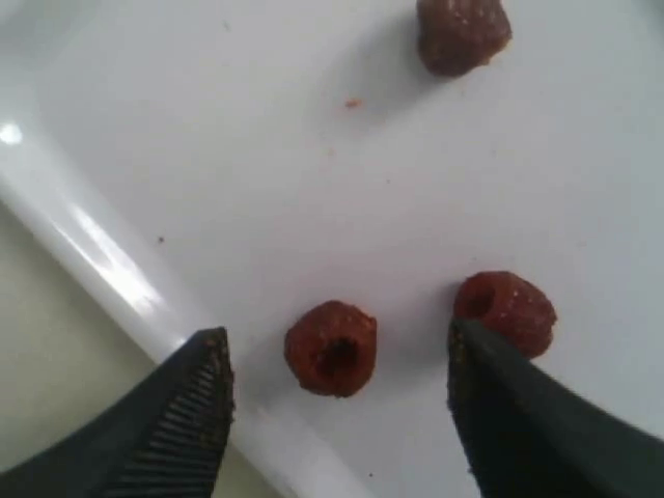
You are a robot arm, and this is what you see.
[INFO] point x=321, y=266 camera range: 157 mm
[INFO] far object point x=473, y=43 vs point x=88, y=439: point x=473, y=43
[INFO] point x=243, y=210 distance from viewpoint: 153 mm
[INFO] camera range to point x=209, y=120: 147 mm
[INFO] point x=298, y=396 z distance from camera: 167 mm
[INFO] 3D distance between point x=243, y=210 and point x=321, y=266: 29 mm
[INFO] point x=446, y=209 observed depth: 153 mm
[INFO] est. distance point x=446, y=209 to point x=88, y=439: 111 mm
